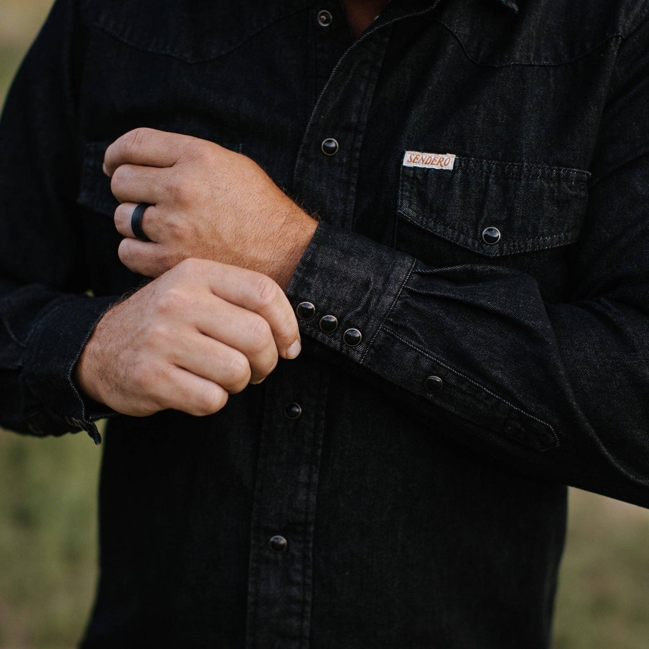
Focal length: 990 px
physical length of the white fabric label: 33 mm
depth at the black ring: 633 mm
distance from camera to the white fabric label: 649 mm
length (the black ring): 23 mm
